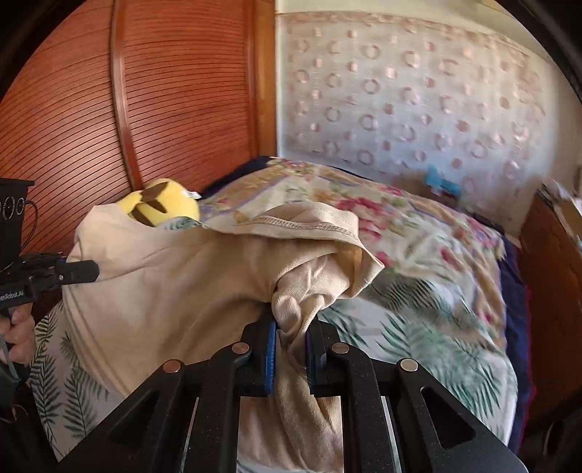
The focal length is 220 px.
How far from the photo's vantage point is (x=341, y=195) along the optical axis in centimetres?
102.9

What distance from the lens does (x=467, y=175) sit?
126.4cm

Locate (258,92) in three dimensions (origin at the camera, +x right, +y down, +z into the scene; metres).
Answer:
(-0.159, -0.780, 0.921)

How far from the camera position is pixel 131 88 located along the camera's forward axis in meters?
0.44

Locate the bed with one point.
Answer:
(436, 327)

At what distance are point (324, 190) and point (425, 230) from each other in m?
0.51

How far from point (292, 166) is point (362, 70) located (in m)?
1.05

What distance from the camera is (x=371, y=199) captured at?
1020mm

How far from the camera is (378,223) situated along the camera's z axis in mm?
850

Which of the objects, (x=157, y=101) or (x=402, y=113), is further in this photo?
(x=402, y=113)

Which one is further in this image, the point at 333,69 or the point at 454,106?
the point at 333,69

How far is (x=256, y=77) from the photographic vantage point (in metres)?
0.86

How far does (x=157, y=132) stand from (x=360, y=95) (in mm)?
1504

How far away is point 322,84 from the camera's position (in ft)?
4.92

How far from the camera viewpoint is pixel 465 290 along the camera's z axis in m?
0.57

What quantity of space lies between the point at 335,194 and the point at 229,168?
0.51m

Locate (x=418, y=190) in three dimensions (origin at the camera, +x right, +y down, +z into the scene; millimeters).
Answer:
(1029, -469, 1552)

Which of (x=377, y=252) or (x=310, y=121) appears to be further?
(x=310, y=121)
